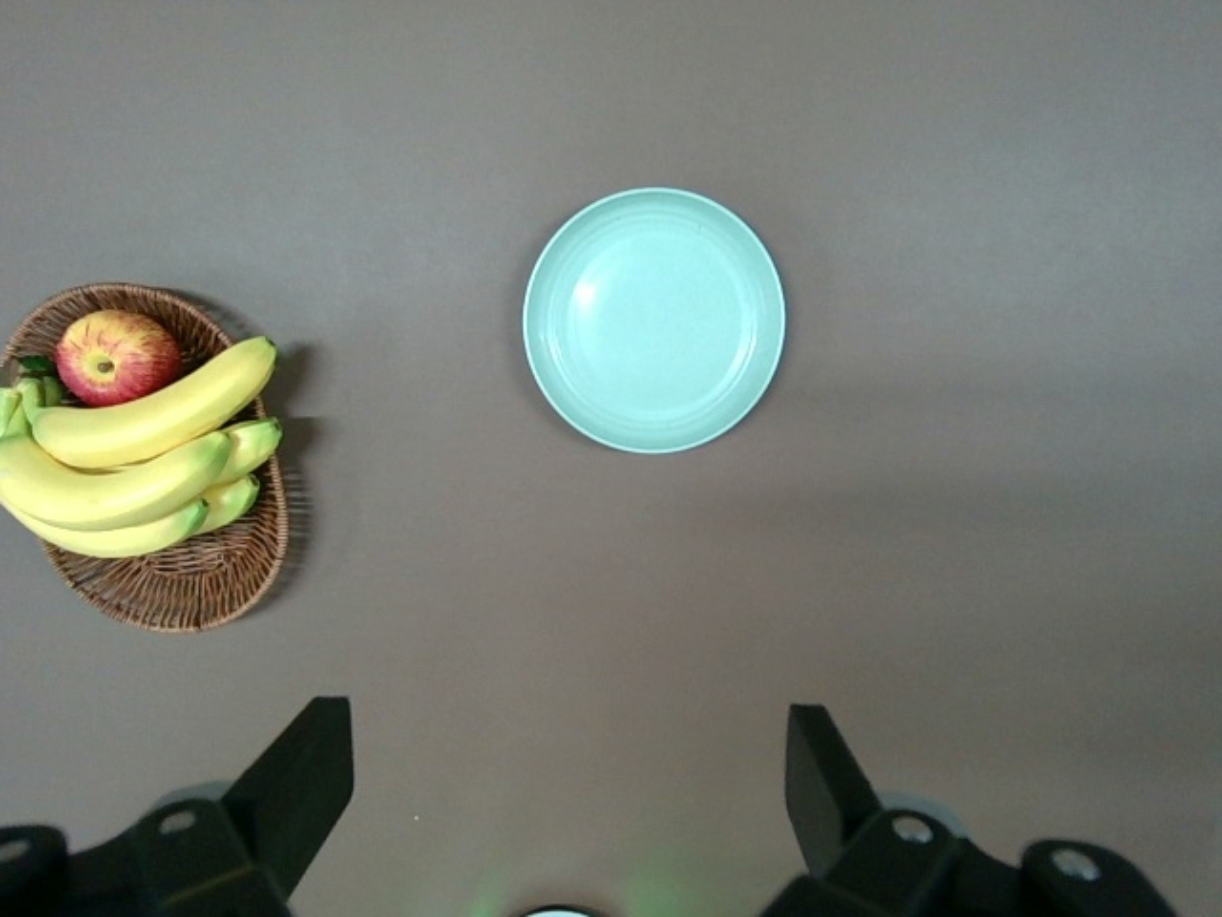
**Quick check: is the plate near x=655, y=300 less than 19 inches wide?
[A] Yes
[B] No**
[A]

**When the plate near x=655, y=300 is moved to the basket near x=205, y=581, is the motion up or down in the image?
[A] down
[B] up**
[A]

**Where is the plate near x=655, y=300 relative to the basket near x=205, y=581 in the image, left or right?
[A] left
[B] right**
[B]

